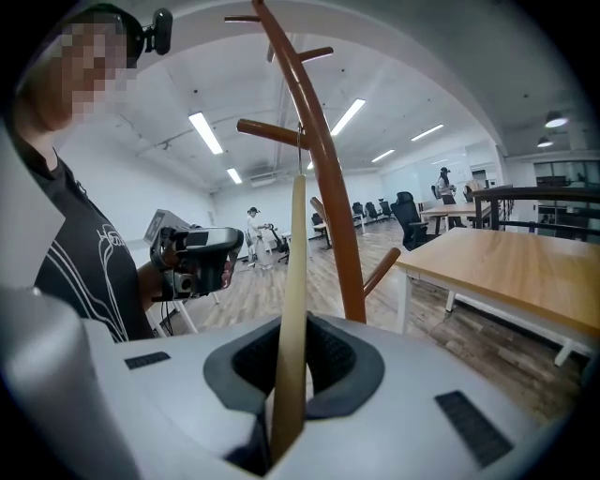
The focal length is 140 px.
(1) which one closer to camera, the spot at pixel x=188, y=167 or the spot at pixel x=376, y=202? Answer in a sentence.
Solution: Comparing the spot at pixel x=188, y=167 with the spot at pixel x=376, y=202, the nearer to the camera is the spot at pixel x=188, y=167.
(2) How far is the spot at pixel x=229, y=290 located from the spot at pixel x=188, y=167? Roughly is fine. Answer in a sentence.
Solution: From the spot at pixel x=229, y=290 to the spot at pixel x=188, y=167 it is 3.4m.
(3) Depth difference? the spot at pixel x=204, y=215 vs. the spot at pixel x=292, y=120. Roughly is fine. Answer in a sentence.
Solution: Subtracting the depth of the spot at pixel x=292, y=120 from that of the spot at pixel x=204, y=215 gives 1.5m.
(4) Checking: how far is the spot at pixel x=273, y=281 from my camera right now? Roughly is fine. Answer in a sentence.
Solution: In this image, the depth of the spot at pixel x=273, y=281 is roughly 2.7m.
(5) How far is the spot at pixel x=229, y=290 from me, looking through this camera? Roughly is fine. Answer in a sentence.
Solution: Judging by eye, the spot at pixel x=229, y=290 is 2.7m from the camera.
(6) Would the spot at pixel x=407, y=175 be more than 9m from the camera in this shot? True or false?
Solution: false
